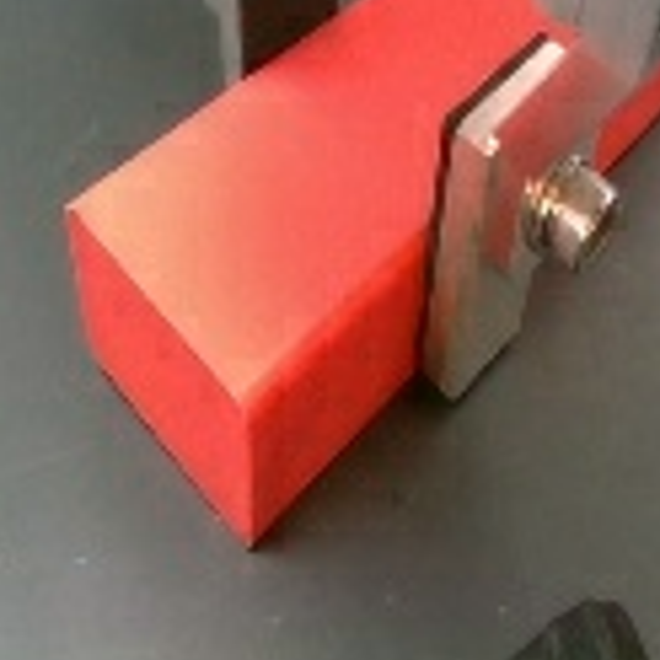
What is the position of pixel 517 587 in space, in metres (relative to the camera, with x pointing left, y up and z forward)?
(-0.027, -0.028, 0.122)

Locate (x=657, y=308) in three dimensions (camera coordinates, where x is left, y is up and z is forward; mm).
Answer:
(-59, 3, 153)

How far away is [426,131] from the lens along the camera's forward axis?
0.449 feet

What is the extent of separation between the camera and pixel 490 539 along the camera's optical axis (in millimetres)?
126

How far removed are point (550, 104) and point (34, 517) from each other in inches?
3.43

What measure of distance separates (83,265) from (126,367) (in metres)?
0.01

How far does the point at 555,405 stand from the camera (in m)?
0.14

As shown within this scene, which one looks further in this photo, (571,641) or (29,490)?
(29,490)

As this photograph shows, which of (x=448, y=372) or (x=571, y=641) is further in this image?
(x=448, y=372)

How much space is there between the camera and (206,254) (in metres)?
0.12

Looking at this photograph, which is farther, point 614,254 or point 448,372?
point 614,254

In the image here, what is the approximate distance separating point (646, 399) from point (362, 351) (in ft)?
0.17

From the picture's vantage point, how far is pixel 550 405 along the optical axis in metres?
0.14

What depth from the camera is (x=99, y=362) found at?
0.14 metres

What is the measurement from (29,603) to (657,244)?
0.12 m

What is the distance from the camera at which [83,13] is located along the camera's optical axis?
20.0cm

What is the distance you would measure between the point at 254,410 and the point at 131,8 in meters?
0.12

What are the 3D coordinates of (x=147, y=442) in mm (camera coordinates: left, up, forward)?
(29, -14, 134)

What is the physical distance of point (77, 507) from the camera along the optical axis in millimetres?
127

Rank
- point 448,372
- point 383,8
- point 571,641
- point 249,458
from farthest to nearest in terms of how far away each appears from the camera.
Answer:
1. point 383,8
2. point 448,372
3. point 249,458
4. point 571,641

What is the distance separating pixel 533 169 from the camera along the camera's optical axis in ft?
0.38

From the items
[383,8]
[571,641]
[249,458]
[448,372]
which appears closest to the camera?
[571,641]
